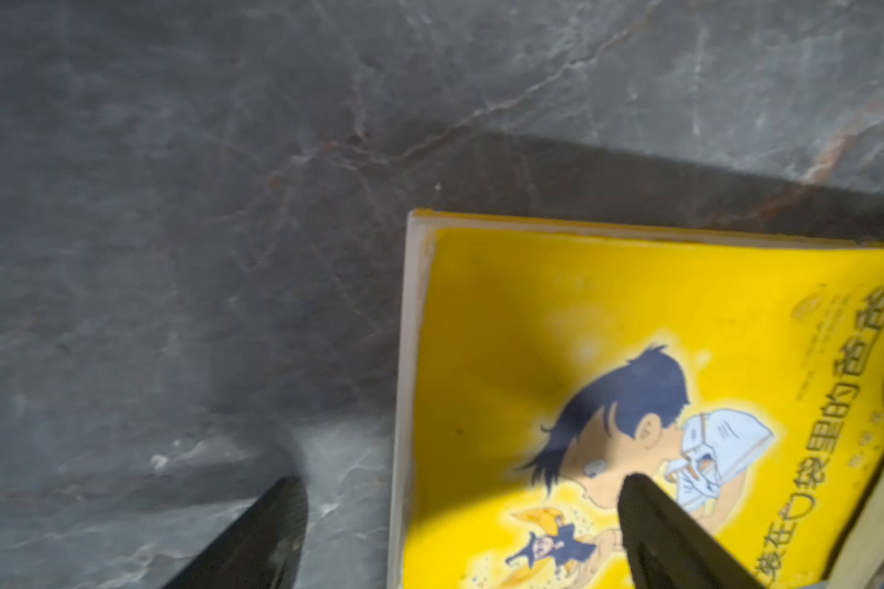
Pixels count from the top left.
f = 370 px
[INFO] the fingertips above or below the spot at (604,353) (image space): below
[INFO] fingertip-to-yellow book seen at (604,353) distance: 2 in
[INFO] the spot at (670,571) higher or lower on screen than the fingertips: lower
